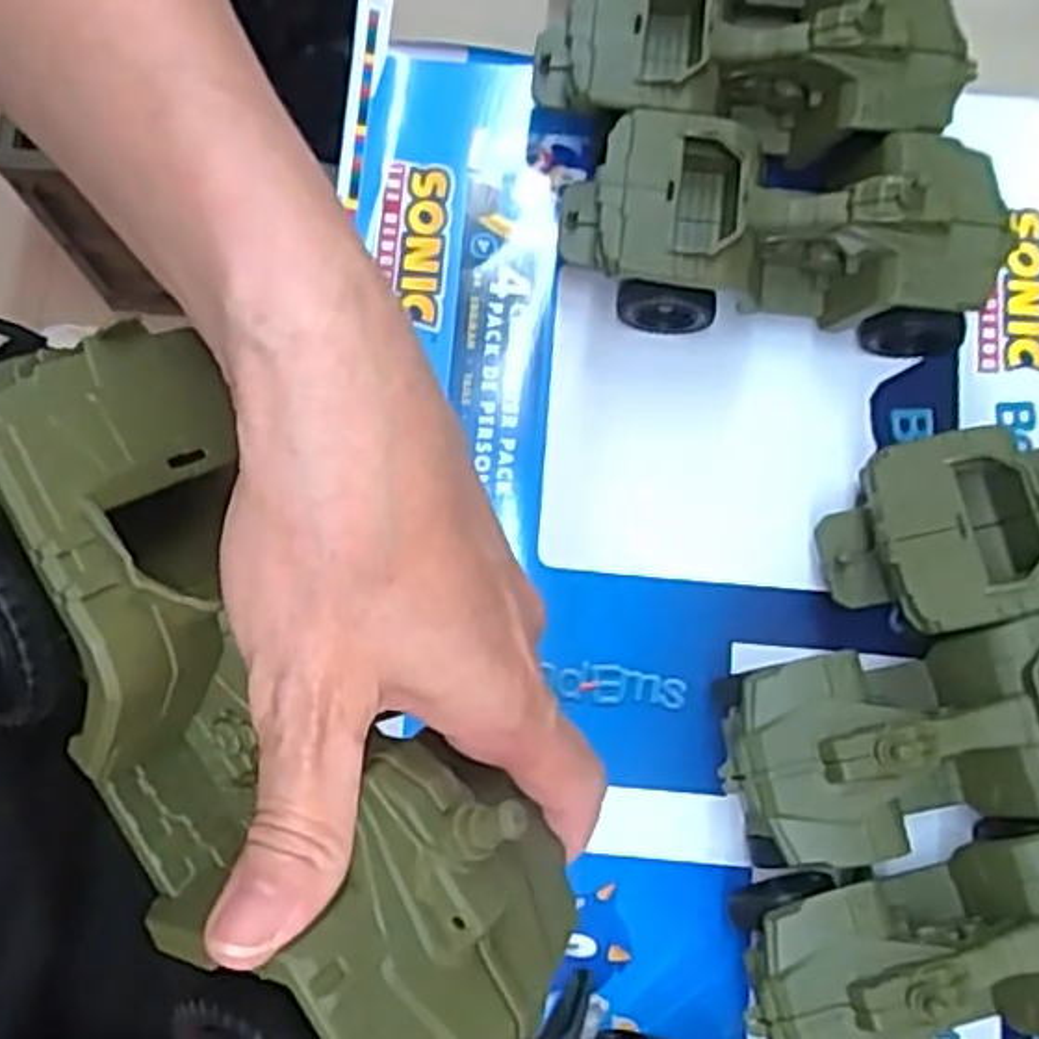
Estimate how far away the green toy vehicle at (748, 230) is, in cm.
49.5
